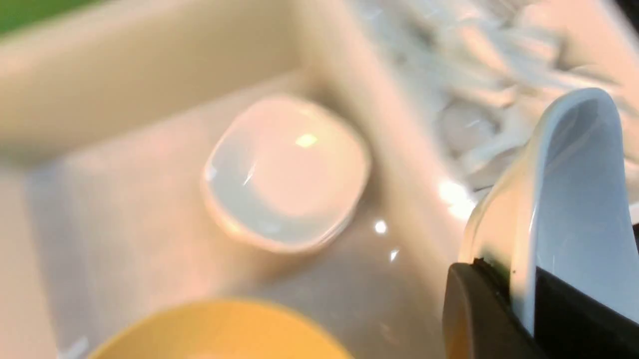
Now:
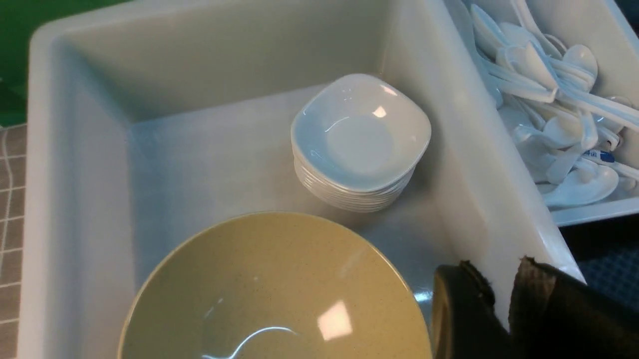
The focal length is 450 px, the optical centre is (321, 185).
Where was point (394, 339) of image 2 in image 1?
out of view
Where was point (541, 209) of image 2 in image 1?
hidden
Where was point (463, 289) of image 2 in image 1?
on the gripper
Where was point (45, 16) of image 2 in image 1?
out of view
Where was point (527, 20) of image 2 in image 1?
out of view
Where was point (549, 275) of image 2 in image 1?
on the gripper
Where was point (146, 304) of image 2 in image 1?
out of view
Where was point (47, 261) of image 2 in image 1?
out of view
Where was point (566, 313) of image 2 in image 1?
on the gripper
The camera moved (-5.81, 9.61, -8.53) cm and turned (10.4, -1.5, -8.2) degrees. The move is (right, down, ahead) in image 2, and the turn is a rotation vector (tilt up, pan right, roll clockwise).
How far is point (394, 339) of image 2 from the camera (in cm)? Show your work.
Match in image 1: out of view, so can't triangulate
Estimated depth: about 36.1 cm
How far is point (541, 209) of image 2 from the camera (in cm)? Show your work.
Match in image 1: hidden, so can't triangulate
Estimated depth: about 35.8 cm
